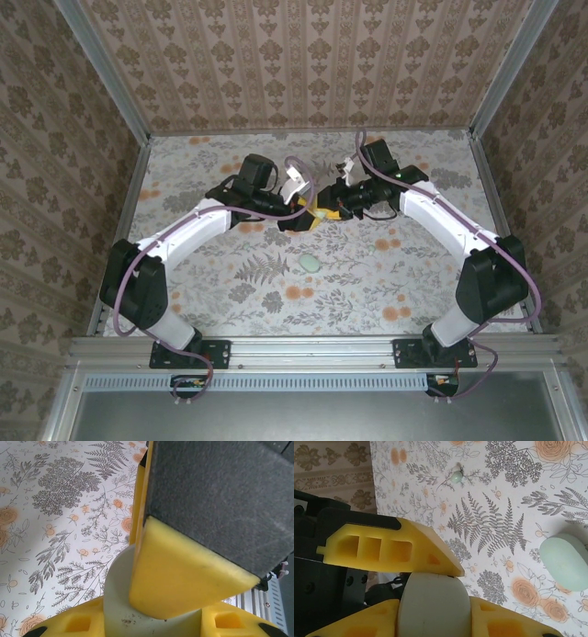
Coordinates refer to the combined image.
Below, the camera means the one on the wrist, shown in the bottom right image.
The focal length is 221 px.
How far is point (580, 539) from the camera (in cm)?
22.6
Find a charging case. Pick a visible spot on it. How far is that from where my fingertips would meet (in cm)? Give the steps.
Where the fingertips would meet: pixel (431, 609), depth ≈ 9.3 cm
Charging case: pixel (429, 599), depth ≈ 7.6 cm
Ahead = object depth - fingertip depth = 7.6 - 9.3 = -1.7 cm
Right of the fingertips ≈ -0.1 cm
Down from the fingertips ≈ -1.0 cm
Total distance = √(ahead² + right² + down²) = √((-1.7)² + (-0.1)² + (-1.0)²) = 2.0 cm
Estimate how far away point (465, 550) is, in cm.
38.2
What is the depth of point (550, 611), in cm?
27.5
